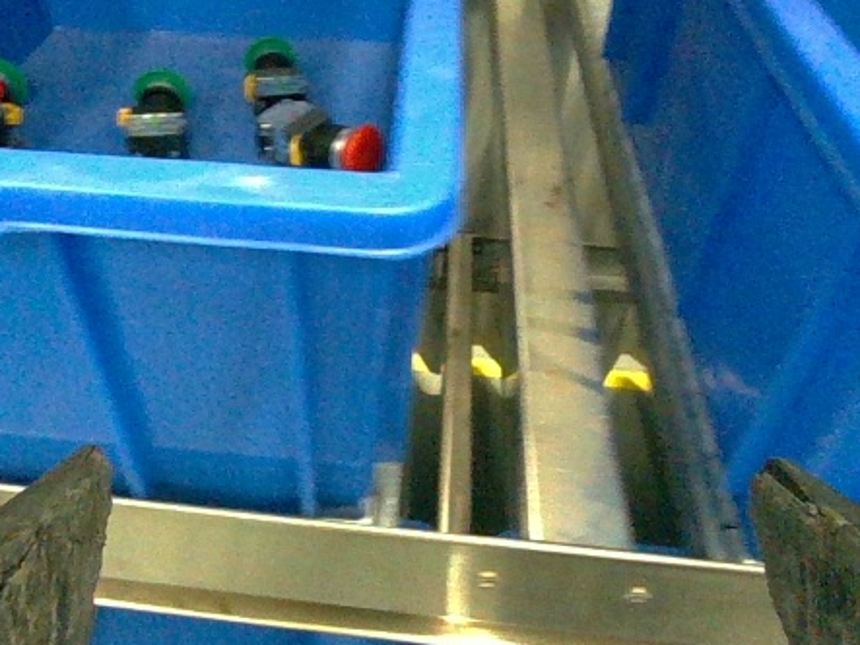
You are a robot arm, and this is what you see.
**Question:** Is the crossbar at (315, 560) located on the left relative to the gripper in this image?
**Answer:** Yes.

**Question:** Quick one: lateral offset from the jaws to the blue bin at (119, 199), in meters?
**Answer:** Left: 0.065 m.

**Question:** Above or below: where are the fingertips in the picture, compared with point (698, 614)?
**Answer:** Above.

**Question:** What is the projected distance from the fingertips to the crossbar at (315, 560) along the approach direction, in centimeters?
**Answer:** 12.1 cm.

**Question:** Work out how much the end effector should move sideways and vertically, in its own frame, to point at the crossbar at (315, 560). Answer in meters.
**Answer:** Left: 0.021 m, down: 0.153 m.

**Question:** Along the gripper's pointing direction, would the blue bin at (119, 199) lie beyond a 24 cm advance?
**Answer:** No.

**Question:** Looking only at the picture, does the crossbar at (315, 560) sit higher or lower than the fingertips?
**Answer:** Lower.

